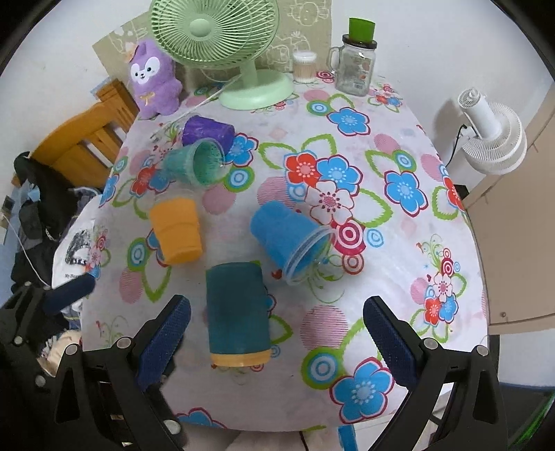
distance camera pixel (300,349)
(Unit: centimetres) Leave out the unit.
22.5
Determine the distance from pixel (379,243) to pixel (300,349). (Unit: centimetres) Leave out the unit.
16.9
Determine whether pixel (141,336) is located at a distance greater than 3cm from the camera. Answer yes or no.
Yes
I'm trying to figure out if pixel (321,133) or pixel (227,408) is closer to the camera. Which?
pixel (227,408)
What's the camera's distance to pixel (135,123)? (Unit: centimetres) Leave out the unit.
42.9
